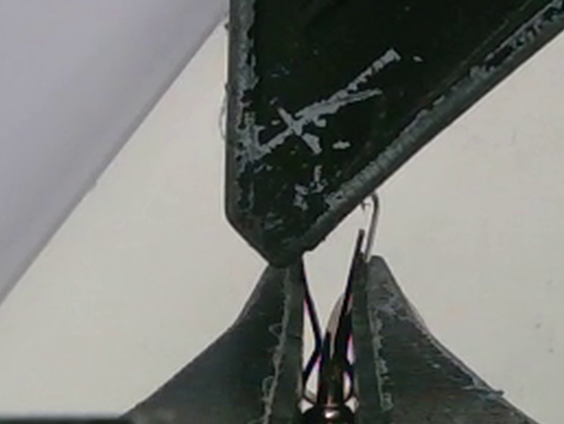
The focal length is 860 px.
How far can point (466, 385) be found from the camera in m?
0.09

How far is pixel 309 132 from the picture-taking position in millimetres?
121

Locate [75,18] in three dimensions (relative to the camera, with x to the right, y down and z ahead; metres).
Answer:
(-0.177, -0.167, 0.742)

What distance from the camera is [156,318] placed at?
61.5 centimetres

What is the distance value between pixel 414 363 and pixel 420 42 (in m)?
0.04

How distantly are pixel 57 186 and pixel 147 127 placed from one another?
0.305ft

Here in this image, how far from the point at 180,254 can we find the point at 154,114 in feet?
0.60

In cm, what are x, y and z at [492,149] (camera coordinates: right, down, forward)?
(13.9, -4.1, 55.6)

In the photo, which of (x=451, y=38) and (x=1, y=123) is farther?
(x=1, y=123)

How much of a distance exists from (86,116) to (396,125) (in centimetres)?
67.9

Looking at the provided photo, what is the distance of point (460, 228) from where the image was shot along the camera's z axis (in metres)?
0.53

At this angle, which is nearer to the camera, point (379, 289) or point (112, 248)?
point (379, 289)

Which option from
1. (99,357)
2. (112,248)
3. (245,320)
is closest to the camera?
(245,320)

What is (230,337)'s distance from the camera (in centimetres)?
10.6

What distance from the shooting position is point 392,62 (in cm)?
11.6

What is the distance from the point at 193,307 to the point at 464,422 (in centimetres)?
53.3

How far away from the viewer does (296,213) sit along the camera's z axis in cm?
12.5

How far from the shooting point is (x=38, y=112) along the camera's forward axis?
0.74m

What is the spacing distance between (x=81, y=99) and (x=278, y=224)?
0.67 meters

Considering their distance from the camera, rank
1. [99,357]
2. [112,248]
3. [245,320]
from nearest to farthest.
[245,320], [99,357], [112,248]

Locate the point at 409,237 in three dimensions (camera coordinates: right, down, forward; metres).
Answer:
(0.082, 0.016, 0.546)

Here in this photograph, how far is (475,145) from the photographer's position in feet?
1.85
